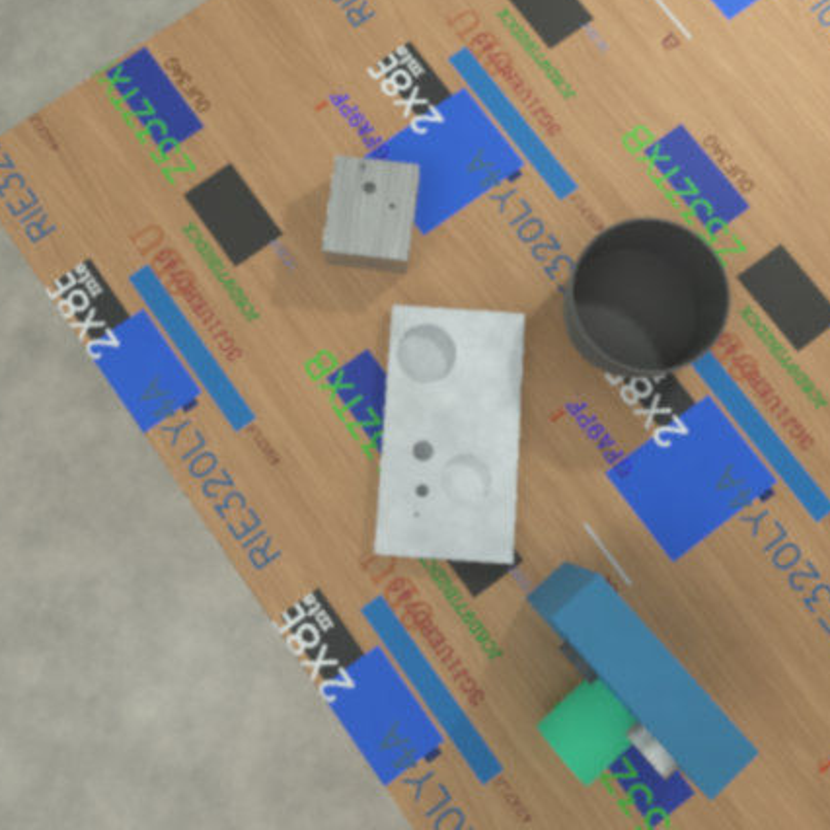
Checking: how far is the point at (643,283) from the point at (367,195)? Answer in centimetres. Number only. 22.1
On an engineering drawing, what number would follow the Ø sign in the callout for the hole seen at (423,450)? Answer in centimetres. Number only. 1.5
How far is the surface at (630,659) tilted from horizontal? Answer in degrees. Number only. 0
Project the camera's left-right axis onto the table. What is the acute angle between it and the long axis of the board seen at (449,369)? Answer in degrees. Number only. 86
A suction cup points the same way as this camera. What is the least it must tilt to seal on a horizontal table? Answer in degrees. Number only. 6
